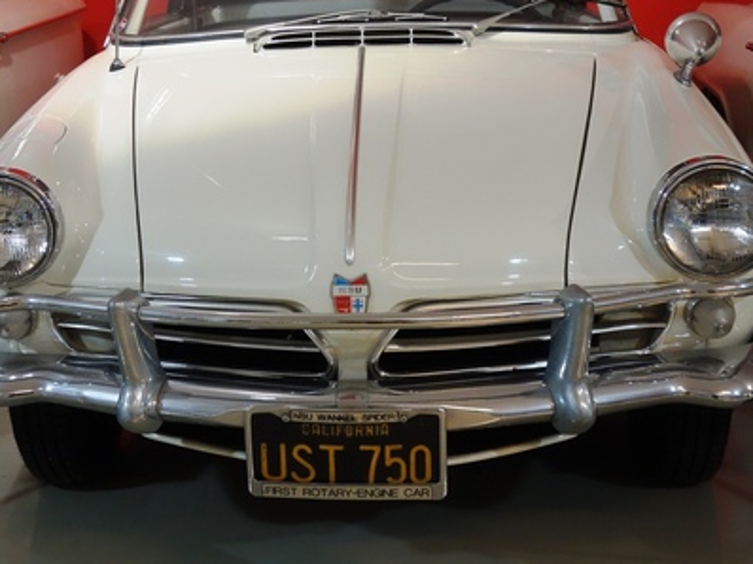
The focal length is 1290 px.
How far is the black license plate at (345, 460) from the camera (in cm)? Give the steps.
Edge pixels: (245, 453), (446, 453)
True size ≈ 32.0 cm
Size in the image = 446 - 245 = 201 px
Distance = focal length × true size / size in the image = 1290 × 32.0 / 201 = 205.4 cm
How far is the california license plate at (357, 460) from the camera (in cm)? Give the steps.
Edge pixels: (245, 454), (446, 456)
True size ≈ 31.9 cm
Size in the image = √((446 - 245)² + (456 - 454)²) = 201 px
Distance = focal length × true size / size in the image = 1290 × 31.9 / 201 = 204.7 cm
